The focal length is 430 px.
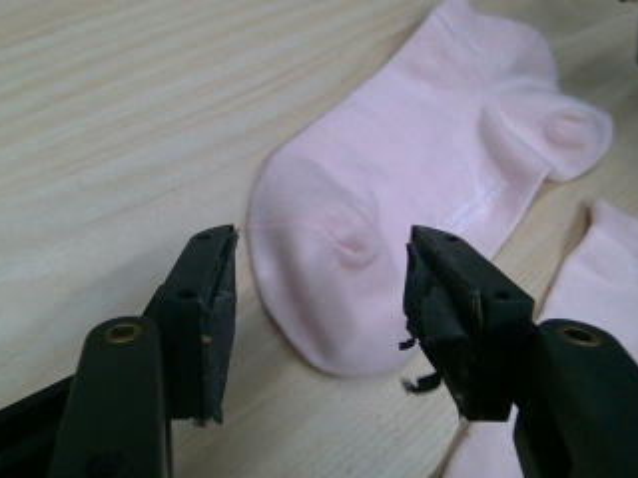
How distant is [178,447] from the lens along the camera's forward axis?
0.111m

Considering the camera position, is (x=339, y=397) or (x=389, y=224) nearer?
(x=339, y=397)

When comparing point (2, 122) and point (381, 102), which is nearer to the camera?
point (2, 122)

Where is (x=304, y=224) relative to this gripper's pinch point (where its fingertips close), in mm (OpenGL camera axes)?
(-6, 13, -33)

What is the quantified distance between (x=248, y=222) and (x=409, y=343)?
0.215 ft

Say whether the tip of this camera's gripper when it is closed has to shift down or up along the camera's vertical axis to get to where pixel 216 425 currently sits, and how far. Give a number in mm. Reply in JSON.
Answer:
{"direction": "down", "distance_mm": 43}

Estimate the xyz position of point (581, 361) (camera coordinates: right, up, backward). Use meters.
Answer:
(0.037, -0.017, -0.064)

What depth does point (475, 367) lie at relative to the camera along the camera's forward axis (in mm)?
75

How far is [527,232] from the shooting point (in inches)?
7.03

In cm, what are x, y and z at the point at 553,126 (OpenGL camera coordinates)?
(10.7, 5.2, -20.8)

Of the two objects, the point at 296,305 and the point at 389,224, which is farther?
the point at 389,224

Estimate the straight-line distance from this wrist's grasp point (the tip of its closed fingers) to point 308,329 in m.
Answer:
0.029

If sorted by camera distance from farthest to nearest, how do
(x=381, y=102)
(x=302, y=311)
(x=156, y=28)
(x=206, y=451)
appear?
(x=381, y=102)
(x=156, y=28)
(x=302, y=311)
(x=206, y=451)

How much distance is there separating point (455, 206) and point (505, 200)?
0.082 feet

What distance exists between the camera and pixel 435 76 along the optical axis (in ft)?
0.639

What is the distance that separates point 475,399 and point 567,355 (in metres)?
0.018

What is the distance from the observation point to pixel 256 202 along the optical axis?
0.144 metres

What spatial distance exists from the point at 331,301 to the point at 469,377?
2.67 inches

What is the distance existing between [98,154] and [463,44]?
171mm

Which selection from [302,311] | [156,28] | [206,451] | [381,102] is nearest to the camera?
[206,451]

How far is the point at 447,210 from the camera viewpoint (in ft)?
0.556

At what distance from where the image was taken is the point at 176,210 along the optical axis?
13.4 centimetres

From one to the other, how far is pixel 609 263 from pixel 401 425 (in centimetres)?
11.4

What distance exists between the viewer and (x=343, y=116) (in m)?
0.170

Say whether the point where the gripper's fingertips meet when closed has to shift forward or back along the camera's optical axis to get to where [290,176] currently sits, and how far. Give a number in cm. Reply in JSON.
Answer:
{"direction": "forward", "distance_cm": 3.8}

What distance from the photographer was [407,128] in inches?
7.01

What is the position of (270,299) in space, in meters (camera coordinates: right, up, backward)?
(-0.015, -0.019, -0.134)
